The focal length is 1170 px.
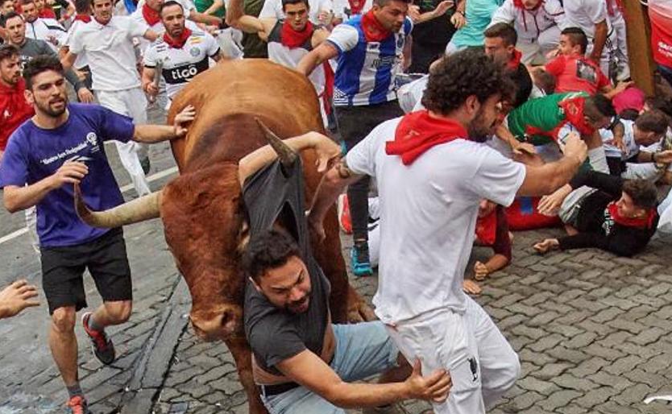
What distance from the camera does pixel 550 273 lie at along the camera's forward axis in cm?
881

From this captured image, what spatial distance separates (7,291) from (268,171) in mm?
1509

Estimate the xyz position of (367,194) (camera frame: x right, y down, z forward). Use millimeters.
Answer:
(255, -100, 9360)

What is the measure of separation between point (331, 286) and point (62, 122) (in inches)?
81.3

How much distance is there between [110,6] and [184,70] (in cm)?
181

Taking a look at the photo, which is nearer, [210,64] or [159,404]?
[159,404]

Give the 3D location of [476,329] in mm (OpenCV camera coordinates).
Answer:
(675, 586, 5587)

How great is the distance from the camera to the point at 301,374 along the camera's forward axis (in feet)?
17.9

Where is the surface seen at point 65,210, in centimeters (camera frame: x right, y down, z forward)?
(-178, 2, 767)

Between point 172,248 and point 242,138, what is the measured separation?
36.6 inches

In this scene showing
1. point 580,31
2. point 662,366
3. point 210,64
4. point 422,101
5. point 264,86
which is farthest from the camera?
point 210,64

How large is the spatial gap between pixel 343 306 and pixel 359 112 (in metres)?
2.26

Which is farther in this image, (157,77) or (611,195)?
(157,77)

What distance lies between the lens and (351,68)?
30.4ft

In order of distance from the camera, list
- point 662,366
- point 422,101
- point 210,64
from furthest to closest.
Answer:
point 210,64 > point 662,366 > point 422,101

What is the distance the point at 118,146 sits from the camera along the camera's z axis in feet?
40.2

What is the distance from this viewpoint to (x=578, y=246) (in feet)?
29.9

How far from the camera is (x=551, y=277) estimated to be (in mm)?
8732

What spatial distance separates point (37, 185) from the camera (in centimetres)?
717

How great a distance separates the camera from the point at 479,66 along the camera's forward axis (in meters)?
5.20

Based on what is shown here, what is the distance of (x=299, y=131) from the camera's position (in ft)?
25.9

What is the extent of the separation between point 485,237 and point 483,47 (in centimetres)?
226

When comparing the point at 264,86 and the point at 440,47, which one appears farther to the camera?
the point at 440,47
